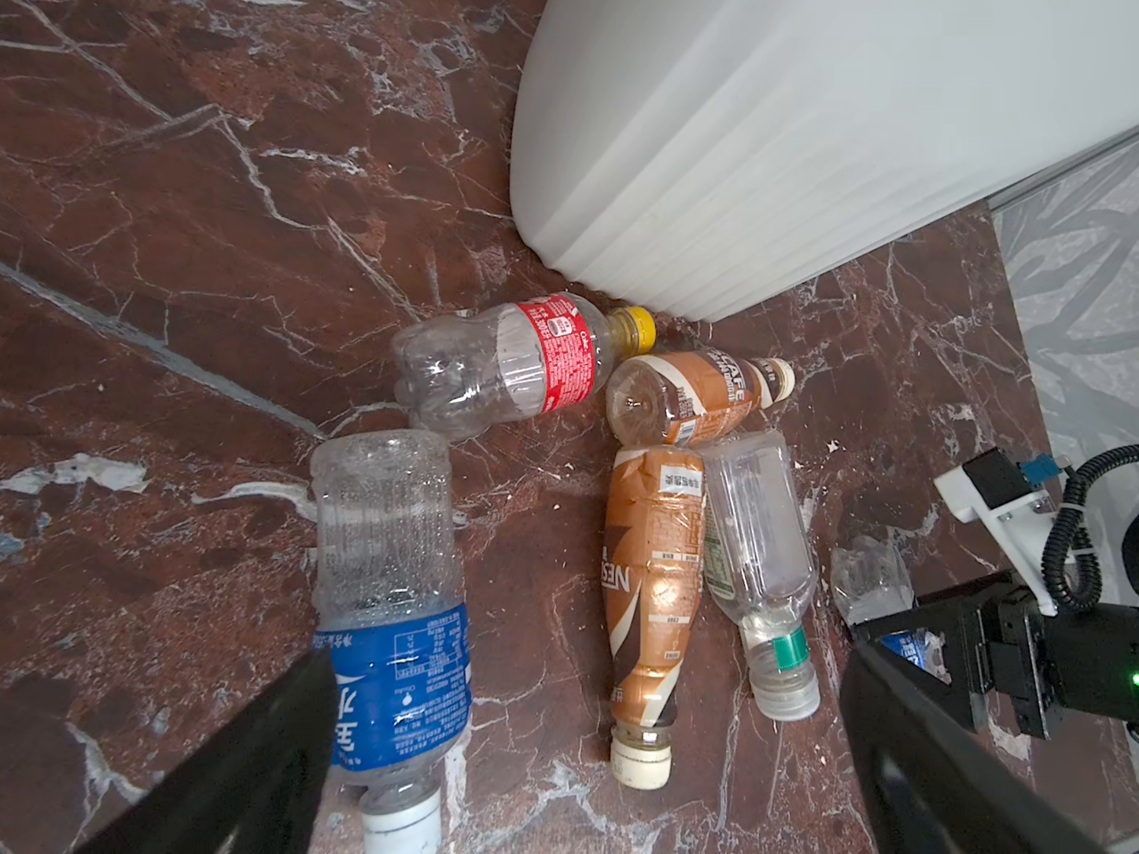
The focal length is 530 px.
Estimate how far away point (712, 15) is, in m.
0.18
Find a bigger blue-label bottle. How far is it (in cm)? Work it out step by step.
Pixel: (391, 605)
Edges: (315, 645), (467, 639)
Span in the image = sqrt((467 - 315)**2 + (645 - 639)**2) = 152 px
Physical span ~ 6.0 cm
Depth = focal length * physical span / span in the image = 530 * 6.0 / 152 = 20.9 cm
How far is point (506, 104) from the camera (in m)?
0.39
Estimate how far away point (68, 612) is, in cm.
21.2
